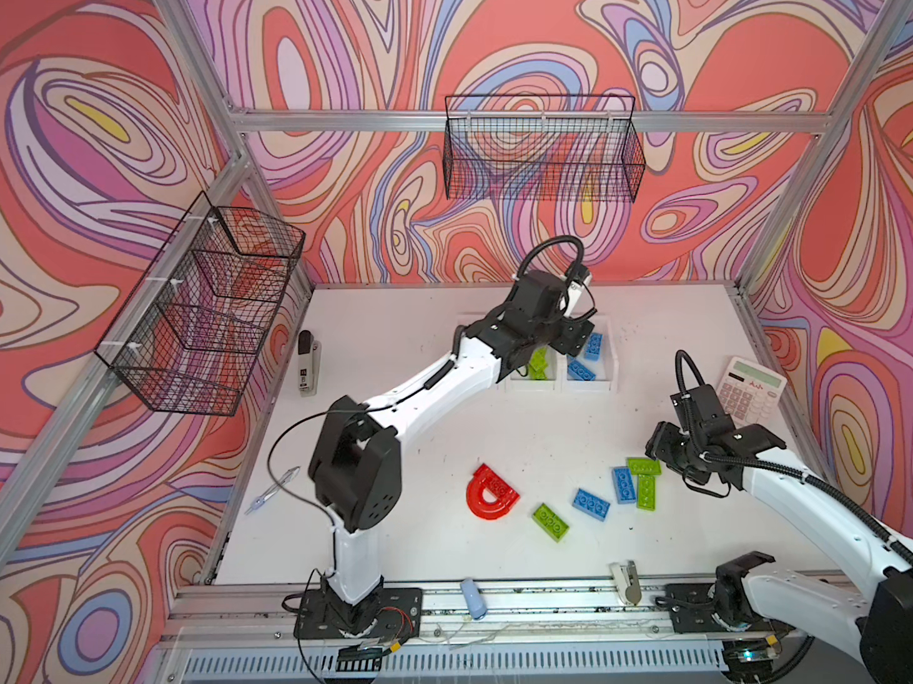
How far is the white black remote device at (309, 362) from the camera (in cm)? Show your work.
Real span ~ 16.1 cm
Edge pixels: (309, 328), (309, 396)
Span in pixels = 396 - 328 = 68 px
Focal length ~ 460 px
Distance = focal length * real span / span in pixels = 460 * 16.1 / 68 = 108.9 cm
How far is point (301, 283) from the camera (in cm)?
123.2
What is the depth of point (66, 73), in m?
0.597
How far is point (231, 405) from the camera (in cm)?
68.2
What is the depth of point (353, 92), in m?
0.905
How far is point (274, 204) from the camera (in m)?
1.062
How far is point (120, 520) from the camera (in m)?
0.661
